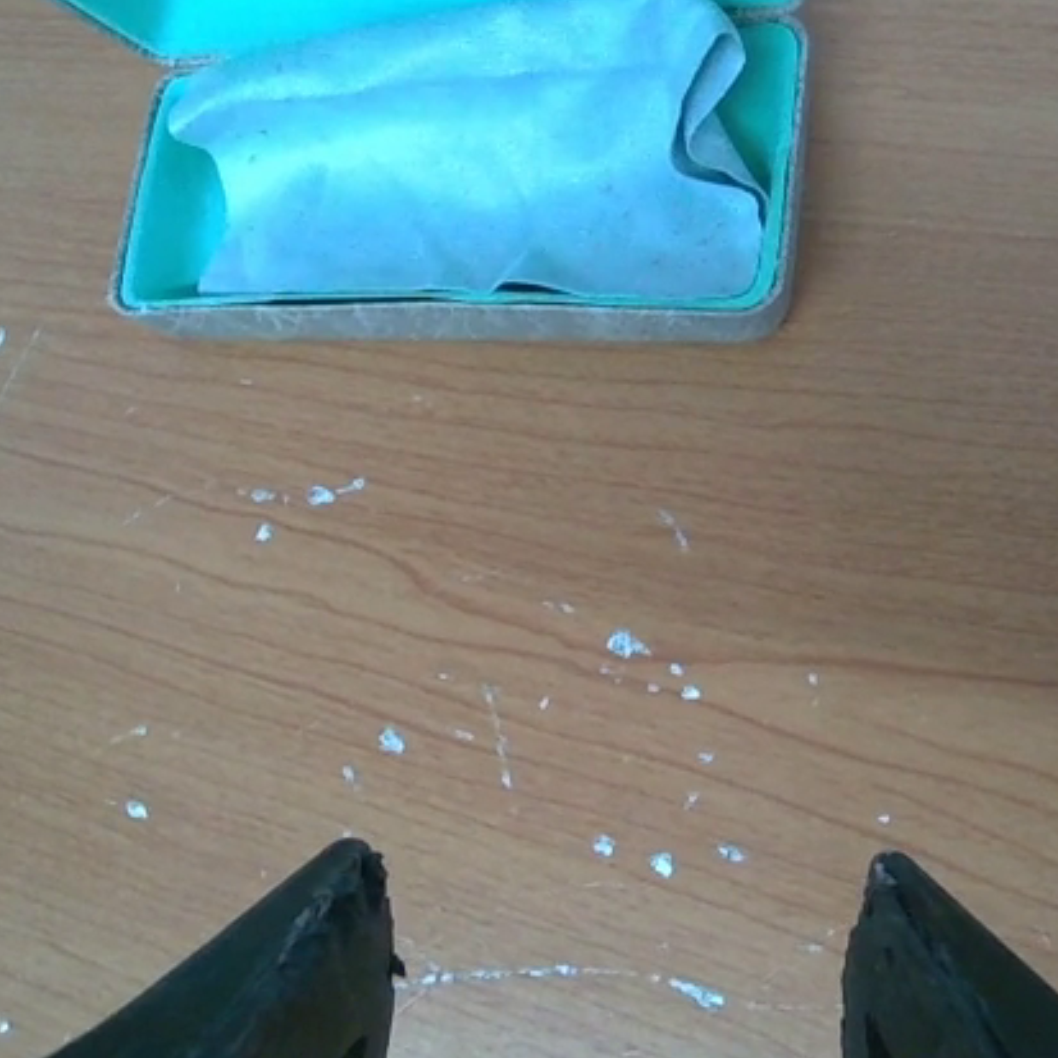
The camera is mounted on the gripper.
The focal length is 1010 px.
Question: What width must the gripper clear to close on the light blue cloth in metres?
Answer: The light blue cloth: about 0.059m.

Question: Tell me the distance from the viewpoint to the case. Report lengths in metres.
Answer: Close to 0.228m.

